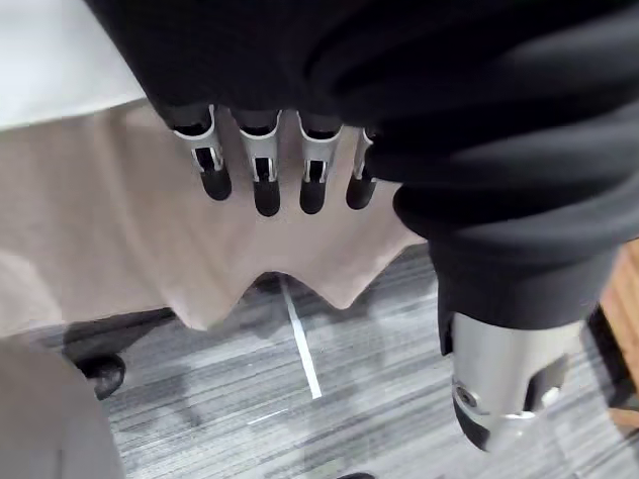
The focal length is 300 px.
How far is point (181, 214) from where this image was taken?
16.7 cm

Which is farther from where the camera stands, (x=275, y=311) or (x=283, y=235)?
(x=275, y=311)

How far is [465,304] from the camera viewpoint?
0.071 metres

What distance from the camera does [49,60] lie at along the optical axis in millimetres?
125

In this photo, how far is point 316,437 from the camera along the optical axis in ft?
1.816

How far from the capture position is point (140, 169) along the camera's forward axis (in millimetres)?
154

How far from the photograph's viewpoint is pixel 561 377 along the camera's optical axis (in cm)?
7.6

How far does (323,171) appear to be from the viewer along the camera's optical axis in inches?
5.28

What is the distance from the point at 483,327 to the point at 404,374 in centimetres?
63.2

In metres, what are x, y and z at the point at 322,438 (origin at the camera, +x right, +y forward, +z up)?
(0.005, 0.555, -0.368)

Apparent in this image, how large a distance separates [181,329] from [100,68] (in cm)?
51.6

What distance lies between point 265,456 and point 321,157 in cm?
58.4

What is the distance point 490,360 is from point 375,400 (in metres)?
0.604

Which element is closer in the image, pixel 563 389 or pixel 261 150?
pixel 261 150

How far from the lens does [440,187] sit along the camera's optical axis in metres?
0.062

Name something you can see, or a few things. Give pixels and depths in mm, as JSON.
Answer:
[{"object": "bed skirt", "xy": [119, 250], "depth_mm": 162}]

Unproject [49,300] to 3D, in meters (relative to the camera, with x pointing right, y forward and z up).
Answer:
(-0.137, 0.158, -0.031)
